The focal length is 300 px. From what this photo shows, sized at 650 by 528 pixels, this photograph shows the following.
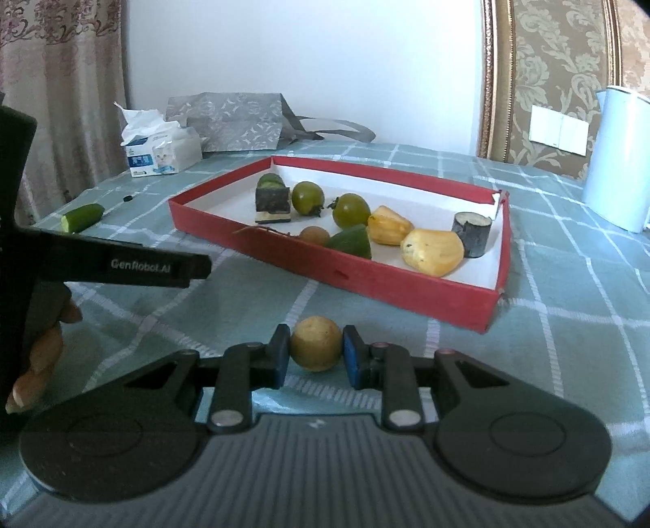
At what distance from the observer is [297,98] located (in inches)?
30.54

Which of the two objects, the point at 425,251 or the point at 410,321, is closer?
the point at 410,321

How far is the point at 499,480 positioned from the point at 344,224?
0.25 meters

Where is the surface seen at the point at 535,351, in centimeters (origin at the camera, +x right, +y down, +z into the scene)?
(14.1, 6.0, 15.2)

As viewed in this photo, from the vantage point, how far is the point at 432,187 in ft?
1.06

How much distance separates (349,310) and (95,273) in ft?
0.50

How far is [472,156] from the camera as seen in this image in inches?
21.99

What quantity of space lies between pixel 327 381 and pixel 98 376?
0.472 feet

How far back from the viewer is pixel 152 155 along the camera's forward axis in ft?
1.59

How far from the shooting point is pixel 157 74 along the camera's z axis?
33.62 inches

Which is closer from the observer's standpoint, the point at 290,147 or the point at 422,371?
the point at 422,371

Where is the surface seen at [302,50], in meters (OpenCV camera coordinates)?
(-0.041, -0.576, 0.695)

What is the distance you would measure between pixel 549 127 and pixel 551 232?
44.8cm

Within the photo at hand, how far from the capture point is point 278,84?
0.77 m

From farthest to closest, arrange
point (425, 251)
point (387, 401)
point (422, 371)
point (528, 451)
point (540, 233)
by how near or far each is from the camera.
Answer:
point (540, 233) > point (425, 251) > point (422, 371) > point (387, 401) > point (528, 451)

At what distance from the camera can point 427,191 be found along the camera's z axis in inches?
12.84

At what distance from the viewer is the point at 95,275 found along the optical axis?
0.11m

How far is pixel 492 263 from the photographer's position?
0.23 m

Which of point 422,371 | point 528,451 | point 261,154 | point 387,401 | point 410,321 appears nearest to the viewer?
point 528,451

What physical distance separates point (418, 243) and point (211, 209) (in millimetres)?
236

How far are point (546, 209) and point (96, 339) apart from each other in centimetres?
52.7

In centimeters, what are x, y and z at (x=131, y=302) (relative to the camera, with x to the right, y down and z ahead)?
(-14.6, 3.5, 20.5)

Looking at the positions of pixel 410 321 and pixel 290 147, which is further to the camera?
pixel 290 147
